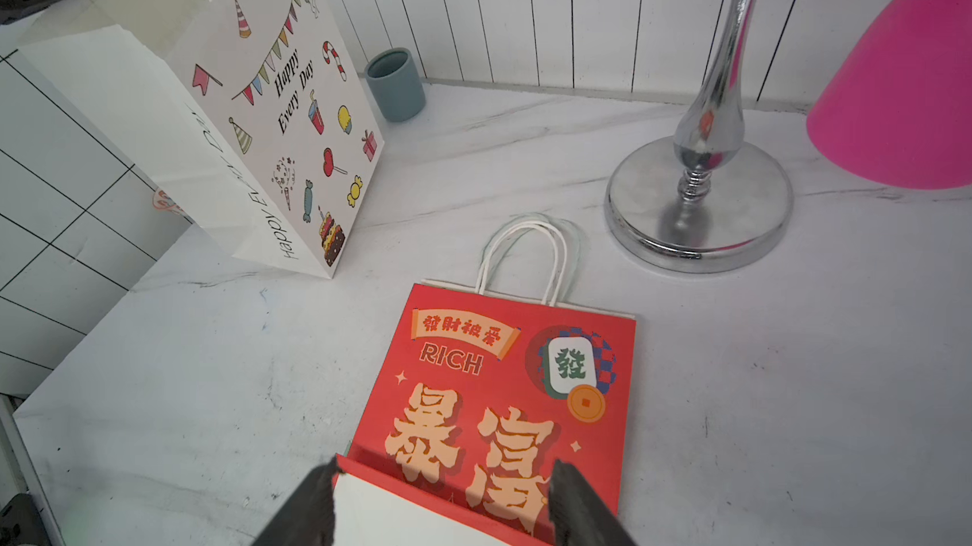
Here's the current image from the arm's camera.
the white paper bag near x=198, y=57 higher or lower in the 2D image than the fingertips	higher
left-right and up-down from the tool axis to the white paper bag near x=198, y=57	175 millimeters to the left and 90 millimeters up
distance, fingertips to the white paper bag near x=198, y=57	312 millimeters
